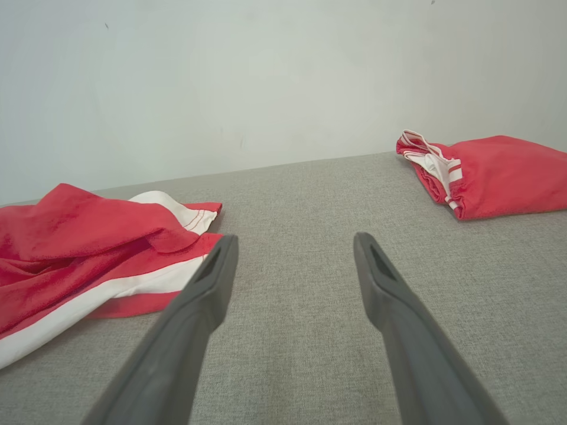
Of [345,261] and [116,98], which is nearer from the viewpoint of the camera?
[345,261]

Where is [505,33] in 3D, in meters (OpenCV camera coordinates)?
(0.415, -0.338, 0.517)

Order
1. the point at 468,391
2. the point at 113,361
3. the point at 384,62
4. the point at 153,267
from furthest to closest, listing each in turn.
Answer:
the point at 384,62, the point at 153,267, the point at 113,361, the point at 468,391

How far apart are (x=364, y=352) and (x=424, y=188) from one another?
0.225 metres

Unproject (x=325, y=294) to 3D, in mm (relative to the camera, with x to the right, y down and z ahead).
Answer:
(33, 63, 216)

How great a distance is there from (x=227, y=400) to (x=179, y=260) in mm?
121

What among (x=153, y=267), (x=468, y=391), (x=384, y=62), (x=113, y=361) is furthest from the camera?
(x=384, y=62)

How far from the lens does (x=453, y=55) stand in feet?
1.777

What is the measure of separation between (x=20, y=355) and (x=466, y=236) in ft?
1.212

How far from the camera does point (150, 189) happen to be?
45.7cm

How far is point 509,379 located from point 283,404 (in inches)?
5.21

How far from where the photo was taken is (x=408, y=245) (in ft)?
0.812

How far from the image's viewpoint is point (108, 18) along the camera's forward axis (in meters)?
0.564

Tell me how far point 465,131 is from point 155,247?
0.647 m

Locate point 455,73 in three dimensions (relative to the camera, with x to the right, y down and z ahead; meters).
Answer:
(0.339, -0.275, 0.556)

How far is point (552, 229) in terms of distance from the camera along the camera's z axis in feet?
0.778

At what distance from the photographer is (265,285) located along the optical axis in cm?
23.3

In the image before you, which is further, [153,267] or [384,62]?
[384,62]

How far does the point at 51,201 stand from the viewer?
0.926 feet

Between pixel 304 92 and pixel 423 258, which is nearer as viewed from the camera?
pixel 423 258

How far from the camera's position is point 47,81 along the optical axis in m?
0.623

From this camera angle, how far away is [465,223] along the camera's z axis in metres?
0.260

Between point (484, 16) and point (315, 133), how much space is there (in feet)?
1.222
